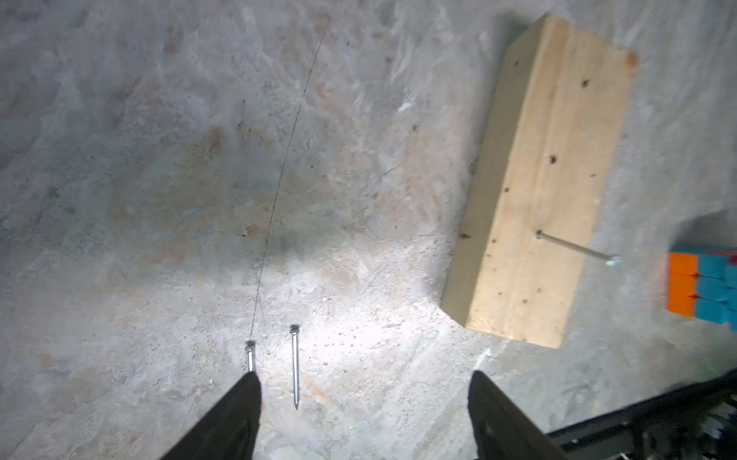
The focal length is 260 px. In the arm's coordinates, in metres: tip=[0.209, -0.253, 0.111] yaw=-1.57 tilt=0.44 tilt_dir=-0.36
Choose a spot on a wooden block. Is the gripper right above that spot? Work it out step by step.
Wooden block: pixel (561, 96)
Where the gripper would land: (341, 296)
Gap right in the image ~ 0.145 m
Gap up in the image ~ 0.131 m
Image right, in the arm's axes = (cos(yaw), sin(yaw)) = (cos(-1.57), sin(-1.57)) = (0.001, -1.000)
Image up, in the arm's axes = (-sin(yaw), cos(yaw)) = (1.000, 0.001)
Move = gap right * image right + gap up * image up = 0.145 * (0.001, -1.000) + 0.131 * (1.000, 0.001) = (0.131, -0.145) m
Target = tip + move = (0.209, -0.253) + (0.131, -0.145) = (0.340, -0.398) m
Length of the move = sqrt(0.131**2 + (-0.145)**2) = 0.195 m
Lined up (within 0.02 m)? 0.195 >= 0.02, so no
